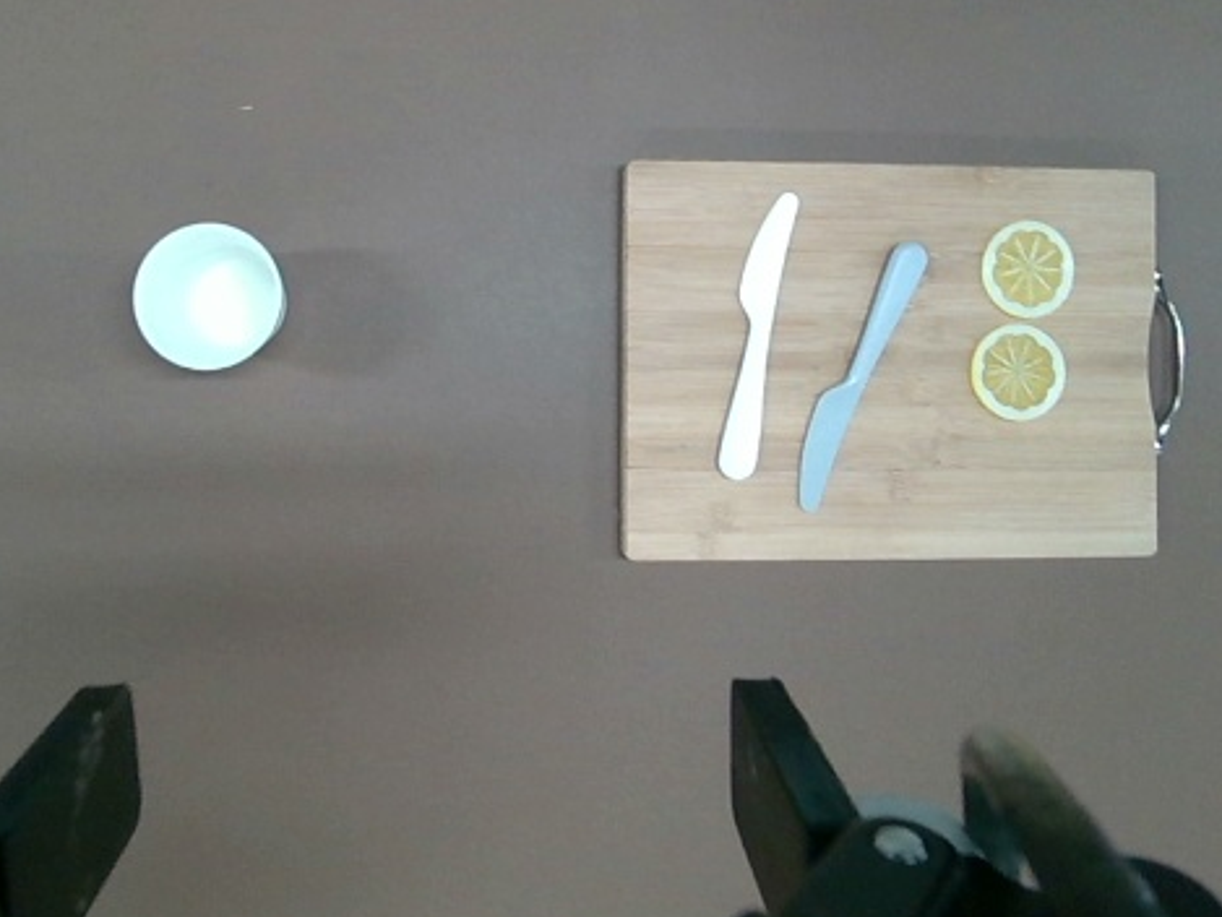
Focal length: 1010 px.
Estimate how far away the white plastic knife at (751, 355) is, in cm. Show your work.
Actual size ≈ 16.7 cm
Opposite edges: (732, 477), (776, 199)
Size in the image = √((776 − 732)² + (477 − 199)²) = 281 px
Depth = focal length × actual size ÷ size in the image = 1010 × 16.7 ÷ 281 = 60.0 cm
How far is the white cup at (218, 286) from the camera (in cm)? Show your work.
Actual size ≈ 7.7 cm
Opposite edges: (155, 350), (260, 245)
Size in the image = √((260 − 155)² + (350 − 245)²) = 148 px
Depth = focal length × actual size ÷ size in the image = 1010 × 7.7 ÷ 148 = 52.5 cm
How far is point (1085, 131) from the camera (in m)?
0.625
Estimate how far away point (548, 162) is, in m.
0.610
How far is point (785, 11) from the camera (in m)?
0.619
